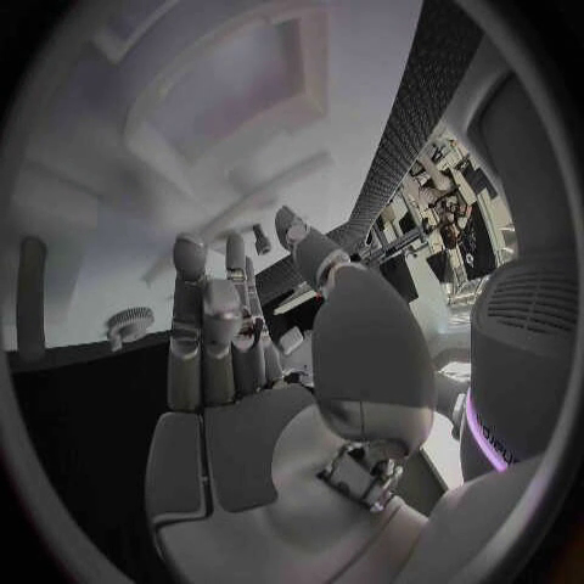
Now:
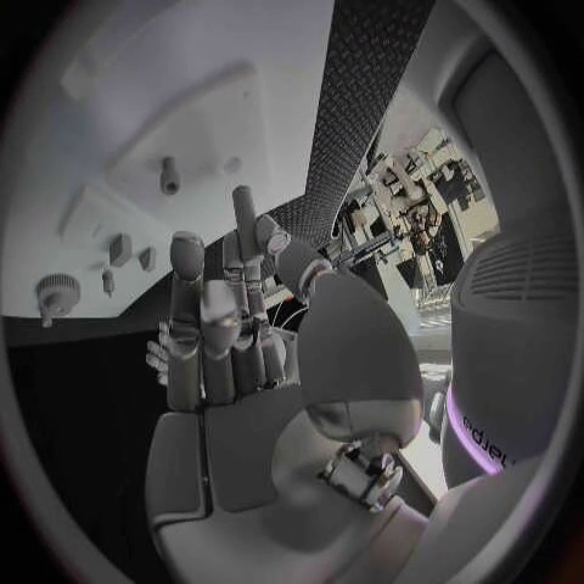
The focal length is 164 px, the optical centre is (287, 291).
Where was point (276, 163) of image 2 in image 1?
[332, 205]
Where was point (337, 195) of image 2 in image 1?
[374, 212]
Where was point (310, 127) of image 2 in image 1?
[362, 177]
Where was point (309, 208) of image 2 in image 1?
[350, 226]
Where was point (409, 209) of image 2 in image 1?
[437, 201]
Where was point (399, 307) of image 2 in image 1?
[429, 302]
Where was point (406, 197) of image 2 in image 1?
[435, 189]
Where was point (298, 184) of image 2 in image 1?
[345, 213]
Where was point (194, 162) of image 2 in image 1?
[273, 216]
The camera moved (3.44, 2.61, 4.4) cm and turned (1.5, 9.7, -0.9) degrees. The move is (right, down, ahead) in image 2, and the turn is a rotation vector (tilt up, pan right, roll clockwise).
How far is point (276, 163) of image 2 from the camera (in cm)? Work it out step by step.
In image 1: (332, 205)
Lens distortion: too large to triangulate
Depth ≈ 14.4 cm
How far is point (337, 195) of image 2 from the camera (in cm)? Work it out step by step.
In image 1: (374, 212)
Lens distortion: too large to triangulate
Depth ≈ 28.4 cm
